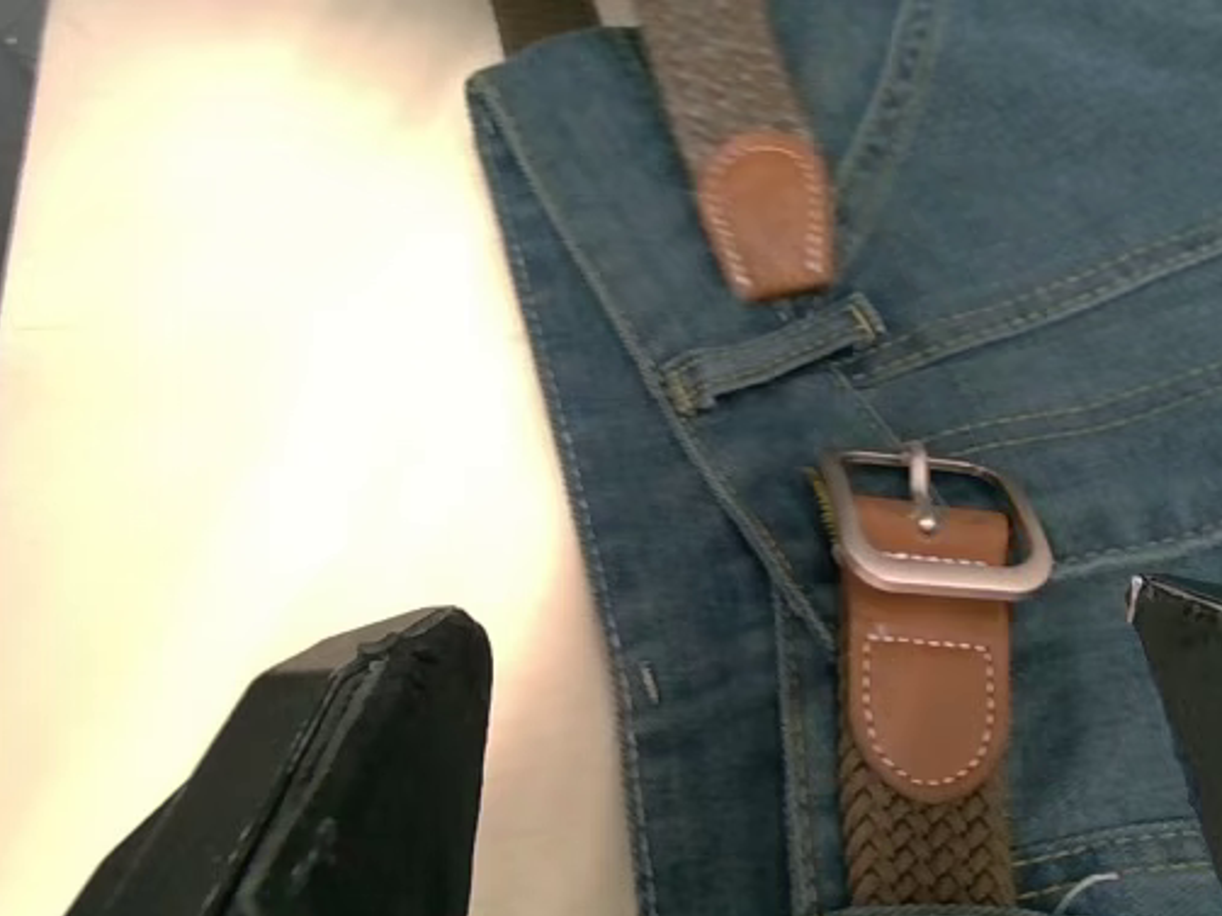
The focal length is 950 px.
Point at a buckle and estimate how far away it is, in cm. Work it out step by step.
Position in the image: (900, 572)
Edges: (836, 521), (1038, 521)
Span in the image = 1038 - 836 = 202 px
True span ≈ 4.0 cm
Depth = focal length × true span / span in the image = 950 × 4.0 / 202 = 18.8 cm
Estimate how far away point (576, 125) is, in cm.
24.3
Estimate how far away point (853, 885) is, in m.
0.160
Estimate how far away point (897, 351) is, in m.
0.217
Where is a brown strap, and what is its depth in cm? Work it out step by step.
Position in the image: (739, 122)
Edges: (684, 159), (804, 120)
Span in the image = √((804 - 684)² + (159 - 120)²) = 126 px
True span ≈ 3.0 cm
Depth = focal length × true span / span in the image = 950 × 3.0 / 126 = 22.6 cm
